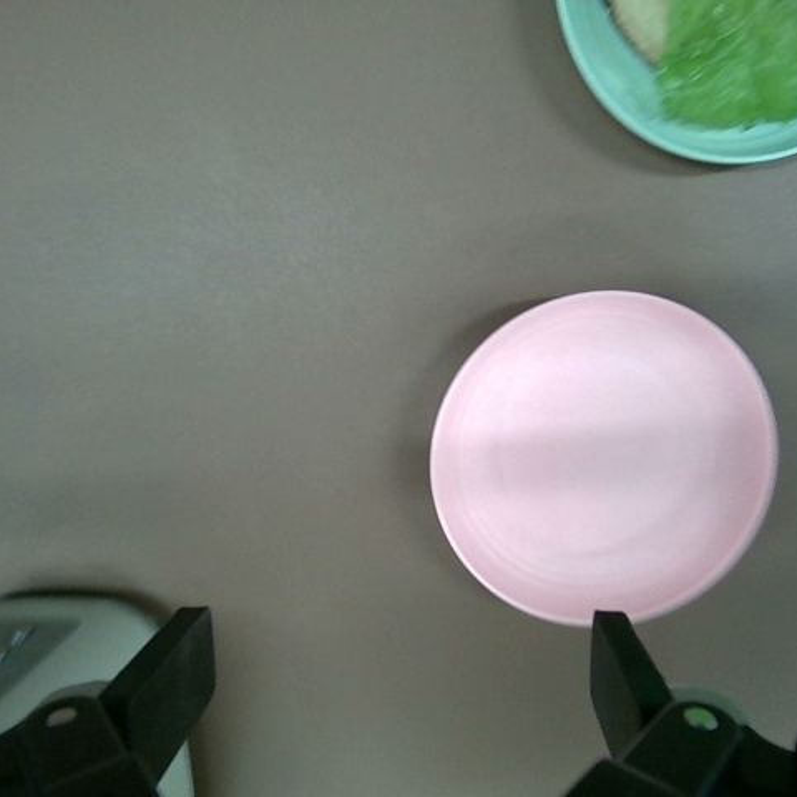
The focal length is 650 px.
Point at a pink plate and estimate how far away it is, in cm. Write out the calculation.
Location: (605, 452)
Endpoints: (430, 472), (776, 442)
Apparent span = √((776 - 430)² + (472 - 442)²) = 347 px
Actual span ≈ 20.2 cm
Distance from the camera = focal length × actual span / apparent span = 650 × 20.2 / 347 = 37.8 cm
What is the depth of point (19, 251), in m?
0.38
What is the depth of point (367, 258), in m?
0.38
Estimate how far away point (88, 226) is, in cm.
37.2
